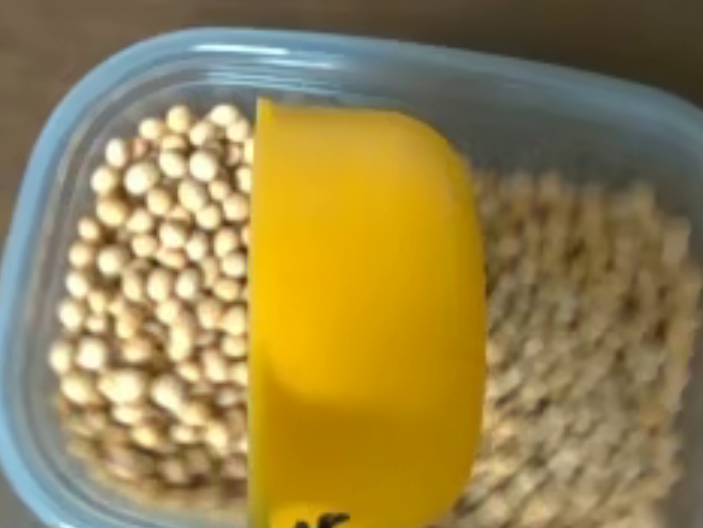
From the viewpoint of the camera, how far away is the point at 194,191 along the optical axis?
0.730 ft

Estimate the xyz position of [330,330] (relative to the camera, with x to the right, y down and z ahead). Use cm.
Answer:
(-0.3, 0.8, 11.2)

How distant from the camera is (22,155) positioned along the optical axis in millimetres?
282

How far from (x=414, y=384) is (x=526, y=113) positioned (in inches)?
4.68

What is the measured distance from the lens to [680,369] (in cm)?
22.0

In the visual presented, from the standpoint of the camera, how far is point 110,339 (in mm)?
215

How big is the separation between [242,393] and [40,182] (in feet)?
0.214

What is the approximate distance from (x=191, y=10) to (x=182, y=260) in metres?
0.103

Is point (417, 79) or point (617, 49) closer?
point (417, 79)

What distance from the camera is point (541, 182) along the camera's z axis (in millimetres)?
230

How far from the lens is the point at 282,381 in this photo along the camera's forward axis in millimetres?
110

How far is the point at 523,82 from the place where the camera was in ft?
0.713

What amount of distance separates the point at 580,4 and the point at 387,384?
0.207 m

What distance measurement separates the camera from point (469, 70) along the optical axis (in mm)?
216

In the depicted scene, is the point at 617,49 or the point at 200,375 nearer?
the point at 200,375

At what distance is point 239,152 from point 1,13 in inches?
4.43

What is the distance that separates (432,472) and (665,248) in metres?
0.121

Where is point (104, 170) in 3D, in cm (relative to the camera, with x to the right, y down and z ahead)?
(-5.6, -2.1, 21.7)

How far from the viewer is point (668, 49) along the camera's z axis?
11.39 inches

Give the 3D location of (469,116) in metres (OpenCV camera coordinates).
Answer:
(0.025, -0.033, 0.223)
